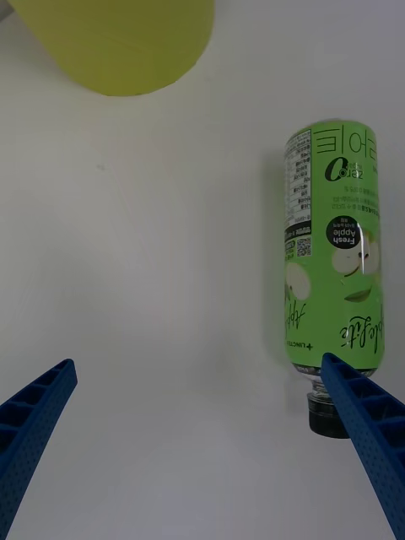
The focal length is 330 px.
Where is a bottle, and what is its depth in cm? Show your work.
Pixel: (332, 268)
Endpoints: (330, 121), (336, 437)
Apparent size = sqrt((336 - 330)^2 + (437 - 121)^2) = 316 px
Real size: about 20.5 cm
Distance = focal length * real size / apparent size = 330 * 20.5 / 316 = 21.4 cm
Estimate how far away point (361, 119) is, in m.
0.280
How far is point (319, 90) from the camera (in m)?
0.289
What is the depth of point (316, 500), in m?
0.238
